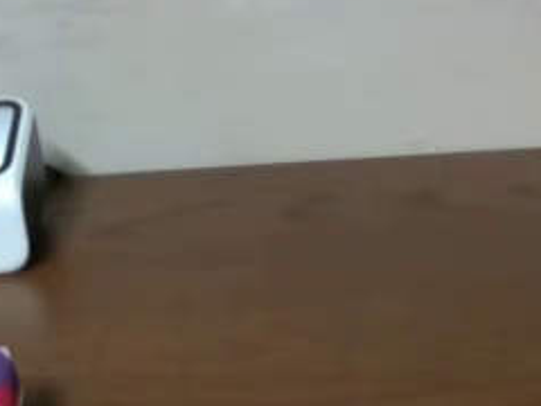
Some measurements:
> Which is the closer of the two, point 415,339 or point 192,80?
point 415,339
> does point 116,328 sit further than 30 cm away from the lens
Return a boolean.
true
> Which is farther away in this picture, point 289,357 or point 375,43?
point 375,43
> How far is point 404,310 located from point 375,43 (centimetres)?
approx. 23.4 cm
